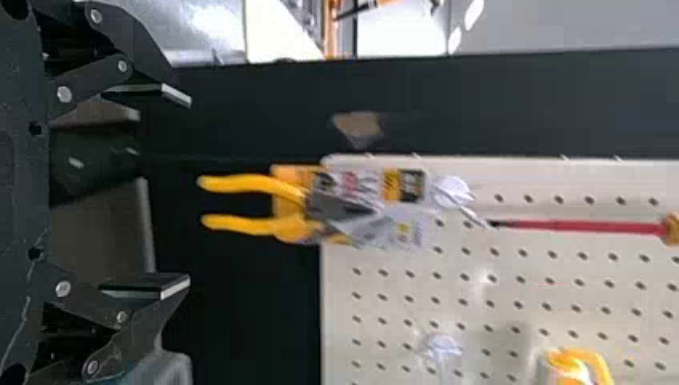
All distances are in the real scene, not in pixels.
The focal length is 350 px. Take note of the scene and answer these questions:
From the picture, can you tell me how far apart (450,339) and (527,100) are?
27.8cm

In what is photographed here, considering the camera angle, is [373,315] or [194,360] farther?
[194,360]

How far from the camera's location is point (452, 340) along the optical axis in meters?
0.386

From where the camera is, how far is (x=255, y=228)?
318 mm

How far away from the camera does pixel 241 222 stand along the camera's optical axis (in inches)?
12.62

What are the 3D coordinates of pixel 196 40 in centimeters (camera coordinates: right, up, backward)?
(-39.6, 41.4, -94.9)

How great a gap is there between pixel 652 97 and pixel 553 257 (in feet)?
0.648

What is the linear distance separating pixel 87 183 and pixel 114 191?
0.039 metres

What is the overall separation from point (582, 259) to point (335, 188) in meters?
0.270

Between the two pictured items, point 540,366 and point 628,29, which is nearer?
point 540,366

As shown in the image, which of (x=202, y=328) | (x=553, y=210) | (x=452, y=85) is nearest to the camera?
(x=553, y=210)

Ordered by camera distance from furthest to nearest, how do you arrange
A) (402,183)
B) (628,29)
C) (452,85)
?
1. (628,29)
2. (452,85)
3. (402,183)

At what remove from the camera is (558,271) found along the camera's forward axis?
36.0cm

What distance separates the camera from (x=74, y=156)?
0.367m

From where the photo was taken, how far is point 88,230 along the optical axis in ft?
1.273

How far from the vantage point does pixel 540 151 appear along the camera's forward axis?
382 mm

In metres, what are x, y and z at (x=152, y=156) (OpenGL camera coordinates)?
(-0.249, 0.046, -0.459)

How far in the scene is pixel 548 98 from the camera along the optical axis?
0.374m

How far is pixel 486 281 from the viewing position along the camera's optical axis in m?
0.371

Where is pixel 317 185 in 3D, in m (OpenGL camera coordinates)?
(-0.019, 0.005, -0.304)

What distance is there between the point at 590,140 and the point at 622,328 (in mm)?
201

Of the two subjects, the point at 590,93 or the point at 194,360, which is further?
the point at 194,360

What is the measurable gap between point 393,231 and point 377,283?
0.365 feet
